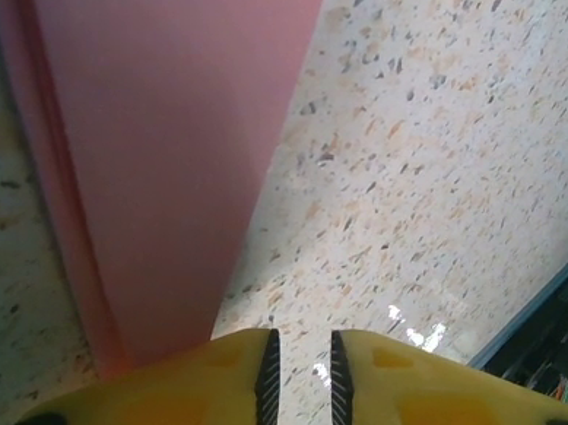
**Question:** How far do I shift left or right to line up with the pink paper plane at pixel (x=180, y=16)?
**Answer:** Left by 1.3 cm.

